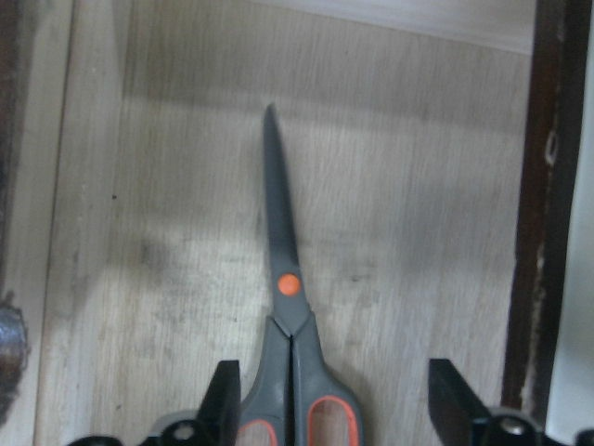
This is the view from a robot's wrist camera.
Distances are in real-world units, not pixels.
Q: distance between the point at (233,215) and the point at (340,422)?
Around 114mm, point to point.
From the camera, how far is the point at (340,422)?
It's 210mm away.
Q: distance between the point at (411,406) and the point at (503,394)?
Somewhere around 85mm.
Tell me how far into the scene the point at (503,394) sits, measured from the camera.
About 143mm.
What's the depth to the point at (233,215)?
Around 199mm.
What's the z-distance of the point at (411,406) from the camera?
I'd estimate 220mm.
